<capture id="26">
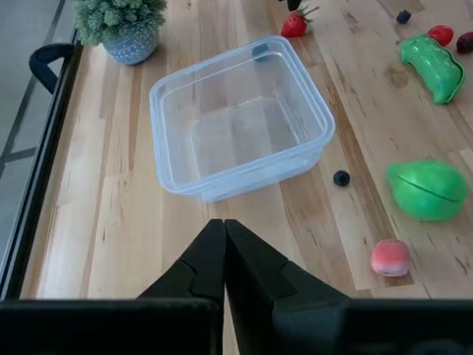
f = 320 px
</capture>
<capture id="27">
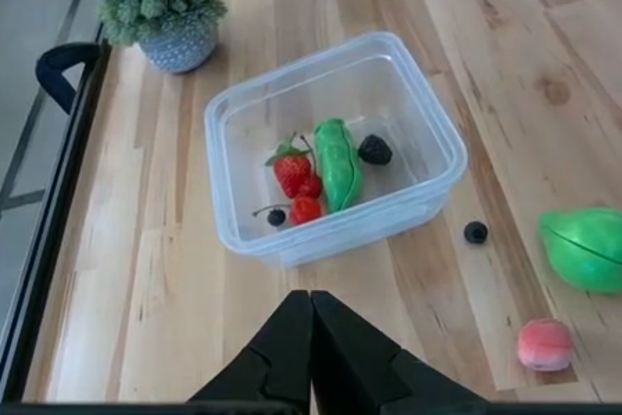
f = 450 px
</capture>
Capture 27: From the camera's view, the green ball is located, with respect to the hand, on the right.
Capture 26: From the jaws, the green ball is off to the right as seen in the photo.
